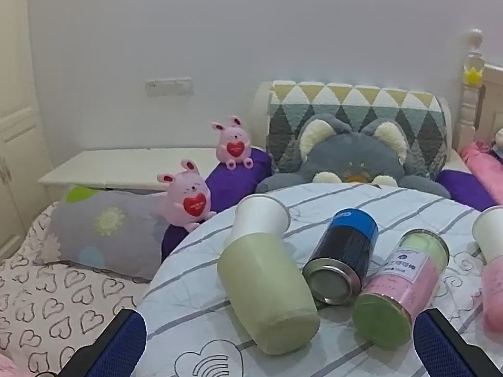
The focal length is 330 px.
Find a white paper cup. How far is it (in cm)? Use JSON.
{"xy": [260, 214], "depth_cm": 38.4}
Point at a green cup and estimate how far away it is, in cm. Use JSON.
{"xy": [267, 296], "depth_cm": 27.4}
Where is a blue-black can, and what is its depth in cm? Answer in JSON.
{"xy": [343, 259], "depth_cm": 31.6}
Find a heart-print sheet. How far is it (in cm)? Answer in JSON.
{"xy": [43, 304], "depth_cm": 85.0}
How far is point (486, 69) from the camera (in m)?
0.995
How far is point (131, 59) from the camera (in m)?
1.293
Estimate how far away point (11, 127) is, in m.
1.298
